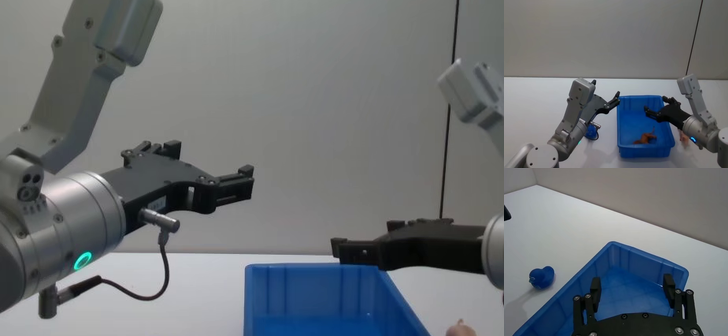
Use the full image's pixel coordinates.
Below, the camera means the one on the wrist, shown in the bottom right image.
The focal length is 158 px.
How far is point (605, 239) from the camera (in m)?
0.468
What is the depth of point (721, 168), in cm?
36.0
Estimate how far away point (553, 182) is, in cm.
72.1
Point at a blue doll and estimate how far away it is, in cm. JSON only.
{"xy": [541, 277], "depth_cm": 31.9}
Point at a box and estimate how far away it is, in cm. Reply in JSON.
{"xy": [632, 261], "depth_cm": 34.6}
